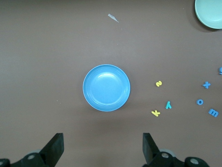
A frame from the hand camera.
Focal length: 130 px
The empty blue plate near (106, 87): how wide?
Around 7.8 inches.
